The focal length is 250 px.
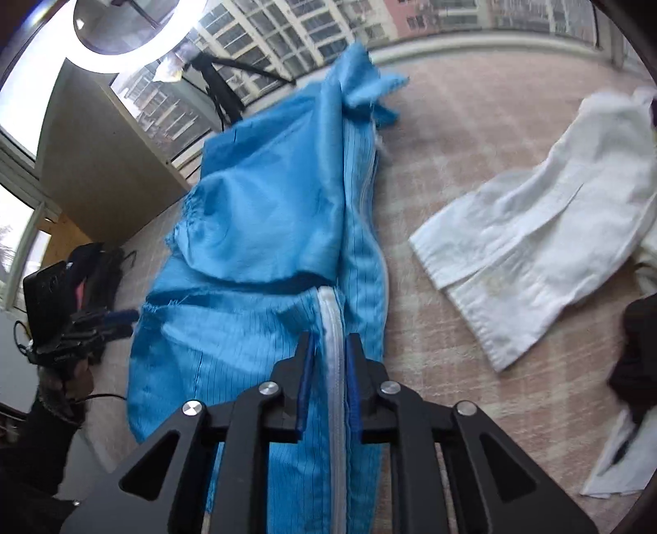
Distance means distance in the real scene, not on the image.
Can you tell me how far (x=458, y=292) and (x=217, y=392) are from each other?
188mm

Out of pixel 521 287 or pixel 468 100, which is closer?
pixel 521 287

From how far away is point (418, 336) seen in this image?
16.0 centimetres

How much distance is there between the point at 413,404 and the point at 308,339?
58mm

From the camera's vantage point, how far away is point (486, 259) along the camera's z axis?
0.149 m

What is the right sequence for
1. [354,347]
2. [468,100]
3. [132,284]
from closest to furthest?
[354,347] < [468,100] < [132,284]

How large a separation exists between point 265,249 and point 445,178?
0.169m

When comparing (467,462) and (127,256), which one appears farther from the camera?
(127,256)

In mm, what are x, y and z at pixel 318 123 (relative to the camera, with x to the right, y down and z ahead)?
(-11, -150, 224)

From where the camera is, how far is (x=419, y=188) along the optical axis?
200 mm

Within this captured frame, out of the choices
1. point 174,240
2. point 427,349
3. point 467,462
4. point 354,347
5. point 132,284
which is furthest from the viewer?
point 132,284

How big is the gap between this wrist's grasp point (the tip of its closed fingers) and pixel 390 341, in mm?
58

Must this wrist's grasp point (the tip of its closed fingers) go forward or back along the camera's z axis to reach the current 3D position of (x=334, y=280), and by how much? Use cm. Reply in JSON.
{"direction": "forward", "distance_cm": 4.0}

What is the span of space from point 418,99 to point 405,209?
16.9 centimetres

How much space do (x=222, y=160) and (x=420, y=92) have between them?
0.294m

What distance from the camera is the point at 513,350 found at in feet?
0.387

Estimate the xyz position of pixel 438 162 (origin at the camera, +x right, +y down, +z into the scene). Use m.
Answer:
(0.100, -0.099, 0.198)

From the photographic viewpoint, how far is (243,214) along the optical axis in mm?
250

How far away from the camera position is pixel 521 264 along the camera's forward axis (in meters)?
0.136

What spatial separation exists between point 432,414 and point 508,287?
11.6cm

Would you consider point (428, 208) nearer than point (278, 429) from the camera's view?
No

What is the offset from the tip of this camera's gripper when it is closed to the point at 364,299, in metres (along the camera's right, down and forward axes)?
(0.022, -0.019, 0.032)

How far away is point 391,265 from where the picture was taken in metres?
0.189

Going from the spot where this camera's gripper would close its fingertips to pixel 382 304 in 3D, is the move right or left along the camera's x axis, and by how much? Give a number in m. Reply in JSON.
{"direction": "right", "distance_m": 0.033}

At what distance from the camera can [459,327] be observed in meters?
0.149

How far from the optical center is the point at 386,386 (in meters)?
0.076

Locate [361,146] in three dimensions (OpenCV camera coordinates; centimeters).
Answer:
(3.0, -11.7, 21.3)
